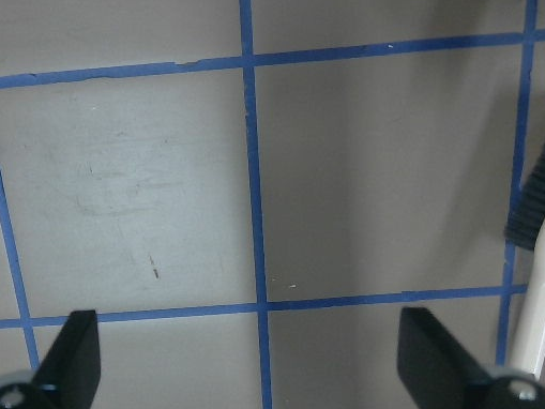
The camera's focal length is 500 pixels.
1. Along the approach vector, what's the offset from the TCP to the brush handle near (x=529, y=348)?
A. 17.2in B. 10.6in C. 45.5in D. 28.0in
B.
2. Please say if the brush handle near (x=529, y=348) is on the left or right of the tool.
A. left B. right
B.
